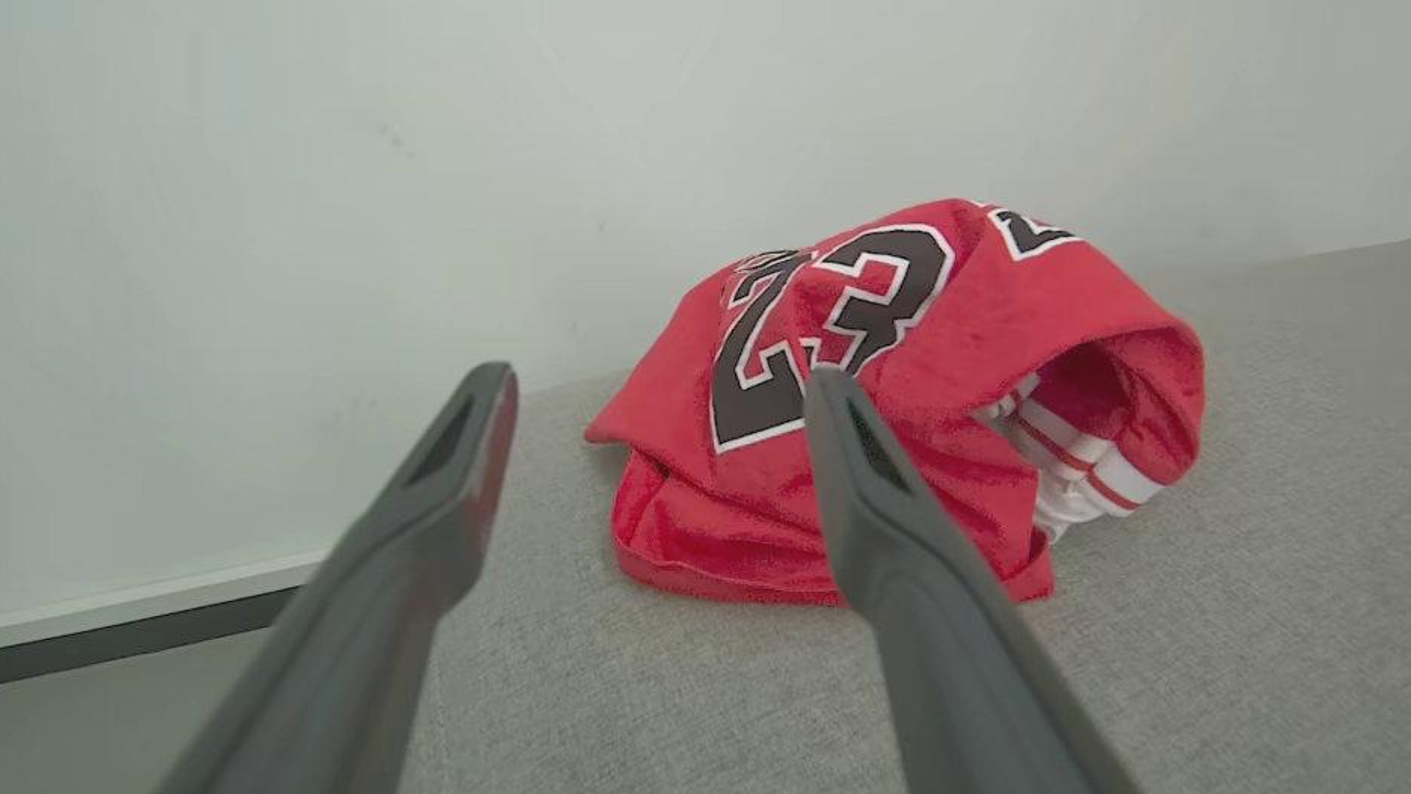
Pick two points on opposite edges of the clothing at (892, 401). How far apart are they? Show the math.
True span ≈ 20.4 cm
Edge pixels: (605, 408), (1204, 394)
Apparent span = √((1204 - 605)² + (408 - 394)²) = 599 px
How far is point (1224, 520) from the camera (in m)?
0.244
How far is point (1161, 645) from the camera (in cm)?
20.6
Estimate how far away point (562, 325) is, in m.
0.632
